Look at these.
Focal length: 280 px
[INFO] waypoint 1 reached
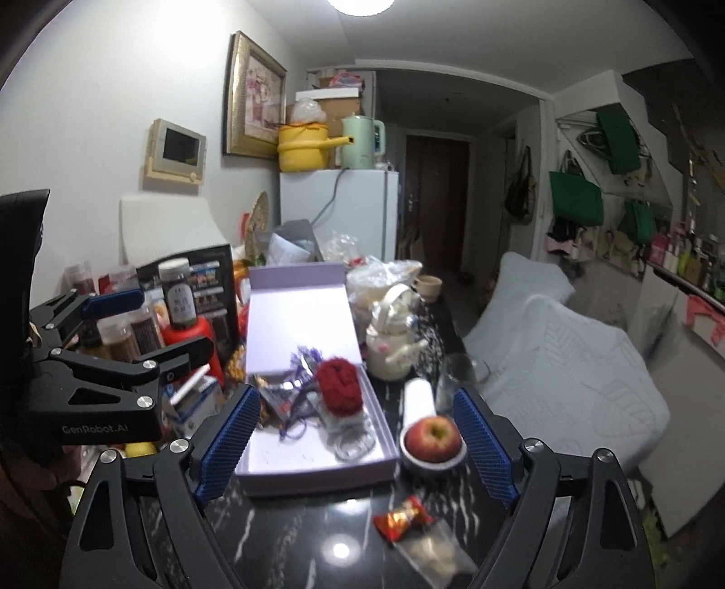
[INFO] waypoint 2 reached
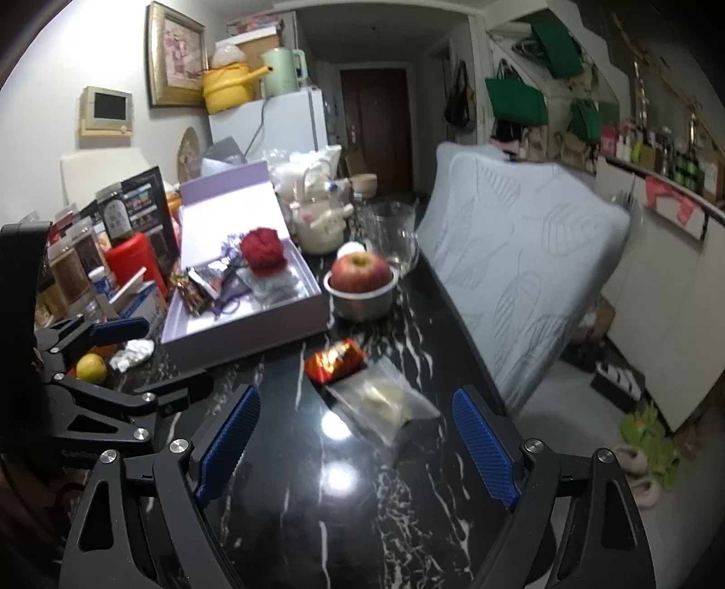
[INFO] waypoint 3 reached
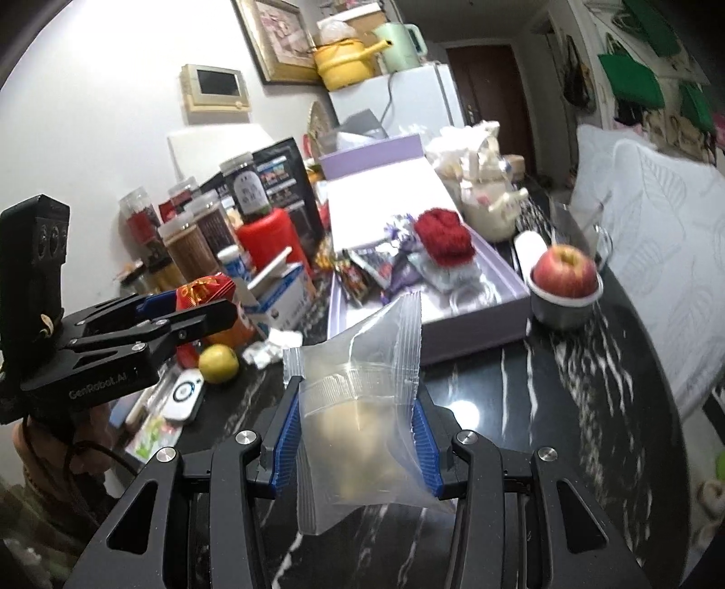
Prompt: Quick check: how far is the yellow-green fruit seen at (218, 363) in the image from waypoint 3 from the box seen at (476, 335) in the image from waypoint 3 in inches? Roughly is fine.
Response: 13 in.

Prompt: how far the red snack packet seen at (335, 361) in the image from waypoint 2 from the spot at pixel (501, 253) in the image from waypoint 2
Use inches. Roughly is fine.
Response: 13 in.

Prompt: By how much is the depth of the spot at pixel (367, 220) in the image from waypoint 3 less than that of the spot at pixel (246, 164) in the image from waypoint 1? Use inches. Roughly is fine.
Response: 18 in.

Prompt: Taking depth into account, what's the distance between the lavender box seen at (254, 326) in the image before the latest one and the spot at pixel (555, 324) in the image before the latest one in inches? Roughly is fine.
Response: 15 in.

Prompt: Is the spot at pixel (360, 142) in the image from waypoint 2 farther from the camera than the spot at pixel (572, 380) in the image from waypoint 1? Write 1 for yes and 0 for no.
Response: 1

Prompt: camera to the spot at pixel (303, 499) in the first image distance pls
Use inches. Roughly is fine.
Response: 12 in.

